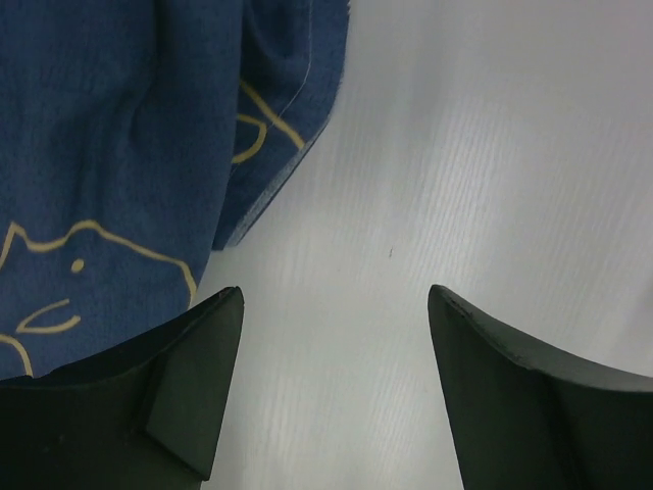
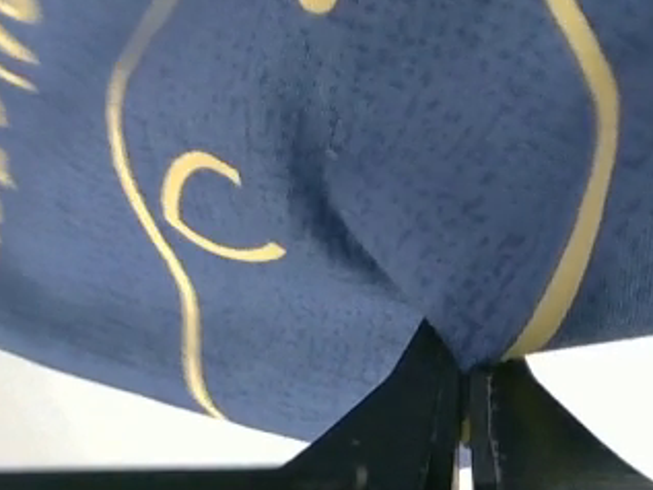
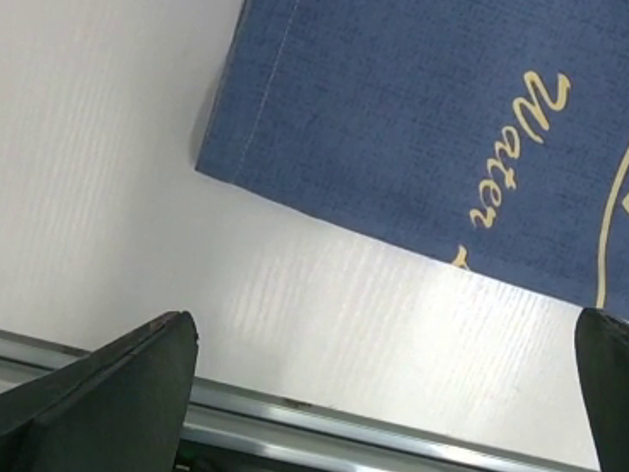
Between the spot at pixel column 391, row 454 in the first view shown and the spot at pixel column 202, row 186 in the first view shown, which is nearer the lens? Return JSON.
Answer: {"value": "spot at pixel column 202, row 186 in the first view shown"}
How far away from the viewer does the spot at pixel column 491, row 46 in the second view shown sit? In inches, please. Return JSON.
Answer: {"value_in": 5.3}
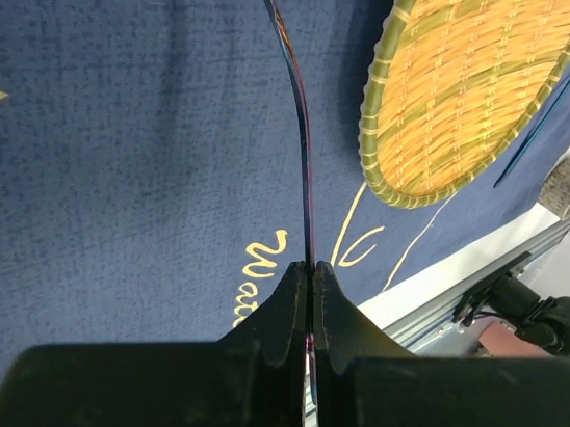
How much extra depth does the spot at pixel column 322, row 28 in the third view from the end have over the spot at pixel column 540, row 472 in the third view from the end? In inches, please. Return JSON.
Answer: {"value_in": 3.0}
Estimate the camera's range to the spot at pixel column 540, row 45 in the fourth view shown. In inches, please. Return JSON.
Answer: {"value_in": 9.1}
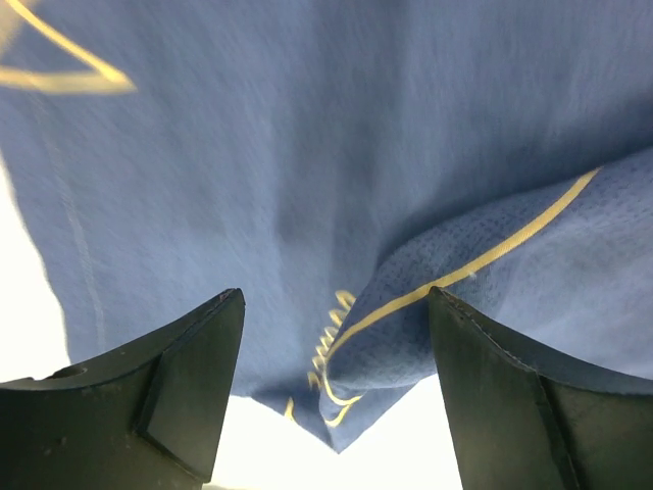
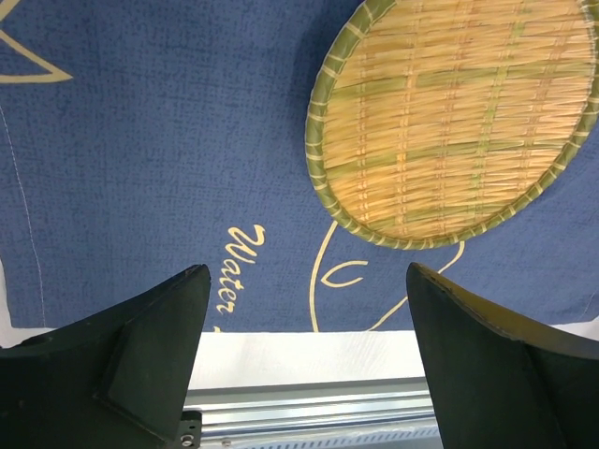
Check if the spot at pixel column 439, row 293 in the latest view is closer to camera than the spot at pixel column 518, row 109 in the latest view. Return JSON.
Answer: {"value": true}
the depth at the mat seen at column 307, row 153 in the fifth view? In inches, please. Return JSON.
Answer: {"value_in": 5.6}
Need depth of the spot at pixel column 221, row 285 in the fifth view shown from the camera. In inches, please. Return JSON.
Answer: {"value_in": 7.5}
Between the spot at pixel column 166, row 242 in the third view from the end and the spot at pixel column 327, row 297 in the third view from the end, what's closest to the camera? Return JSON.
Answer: {"value": "spot at pixel column 327, row 297 in the third view from the end"}
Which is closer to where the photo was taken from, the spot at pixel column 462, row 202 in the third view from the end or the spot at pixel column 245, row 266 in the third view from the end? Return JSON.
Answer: {"value": "spot at pixel column 245, row 266 in the third view from the end"}
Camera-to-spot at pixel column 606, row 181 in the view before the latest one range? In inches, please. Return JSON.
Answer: {"value_in": 5.1}
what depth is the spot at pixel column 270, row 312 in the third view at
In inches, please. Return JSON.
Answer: {"value_in": 13.9}
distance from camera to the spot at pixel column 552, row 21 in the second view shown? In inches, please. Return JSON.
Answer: {"value_in": 5.2}
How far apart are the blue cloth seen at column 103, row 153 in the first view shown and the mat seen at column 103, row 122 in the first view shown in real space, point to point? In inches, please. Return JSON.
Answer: {"value_in": 0.5}
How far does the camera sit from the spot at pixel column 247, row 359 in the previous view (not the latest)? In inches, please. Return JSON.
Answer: {"value_in": 9.1}
